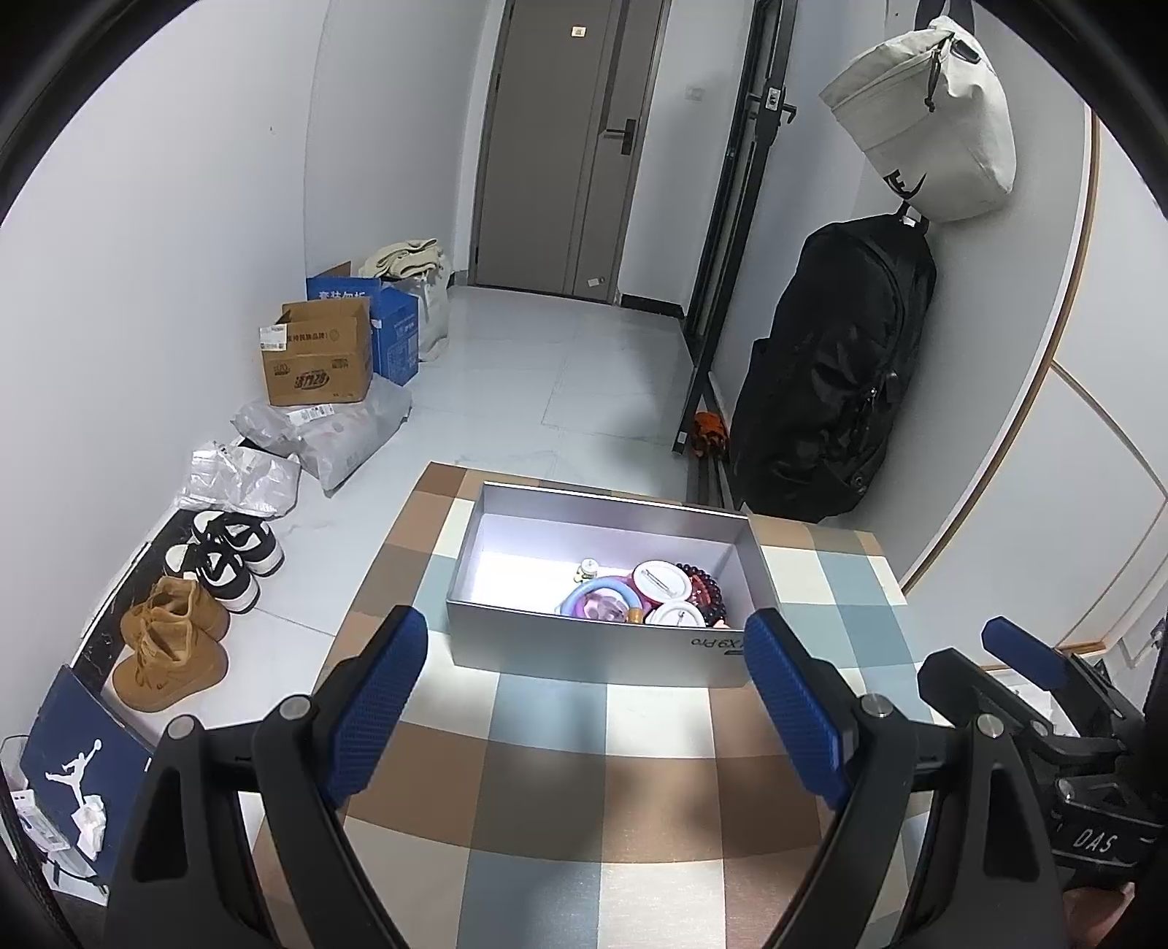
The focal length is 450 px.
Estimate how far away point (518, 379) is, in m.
1.474
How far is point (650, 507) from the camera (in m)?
0.290
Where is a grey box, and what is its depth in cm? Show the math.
Position in the image: (525, 542)
Endpoints: (601, 682), (625, 499)
Size in pixels = √((625 - 601)² + (682 - 499)²) = 185 px
Physical size ≈ 11.5 cm
Depth = focal length × physical size / size in pixels = 450 × 11.5 / 185 = 28.0 cm
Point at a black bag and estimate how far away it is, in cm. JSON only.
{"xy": [825, 387], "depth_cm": 47.6}
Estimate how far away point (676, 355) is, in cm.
188.2
